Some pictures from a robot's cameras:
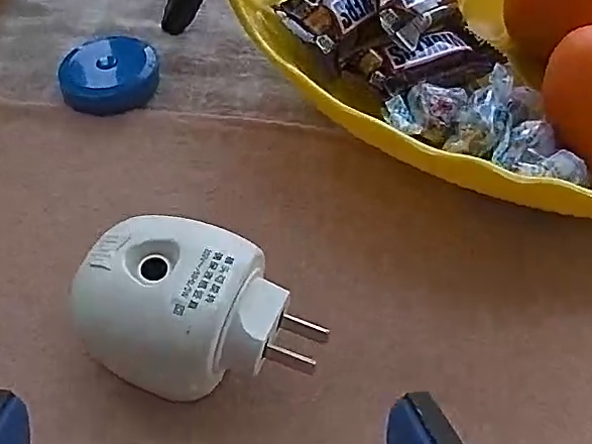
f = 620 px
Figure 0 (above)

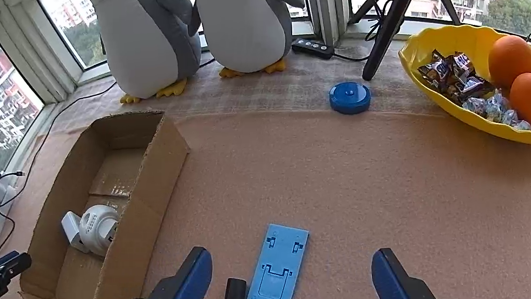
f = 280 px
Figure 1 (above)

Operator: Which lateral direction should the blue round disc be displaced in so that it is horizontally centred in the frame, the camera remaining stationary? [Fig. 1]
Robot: Left
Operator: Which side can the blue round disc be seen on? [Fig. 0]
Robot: Left
